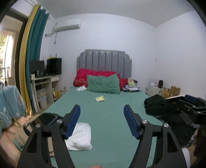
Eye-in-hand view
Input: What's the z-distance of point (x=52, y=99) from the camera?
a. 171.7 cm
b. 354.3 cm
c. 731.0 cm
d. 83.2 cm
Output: a
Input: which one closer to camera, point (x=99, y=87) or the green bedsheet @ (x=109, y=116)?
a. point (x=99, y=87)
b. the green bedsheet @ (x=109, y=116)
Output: b
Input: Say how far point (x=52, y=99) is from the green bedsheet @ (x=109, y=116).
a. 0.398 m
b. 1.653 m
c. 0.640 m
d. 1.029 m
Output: b
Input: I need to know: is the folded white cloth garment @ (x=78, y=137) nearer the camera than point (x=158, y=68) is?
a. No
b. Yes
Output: b
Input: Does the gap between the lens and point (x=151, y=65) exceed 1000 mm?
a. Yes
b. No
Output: a
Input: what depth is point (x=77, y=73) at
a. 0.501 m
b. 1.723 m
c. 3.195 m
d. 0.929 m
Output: b
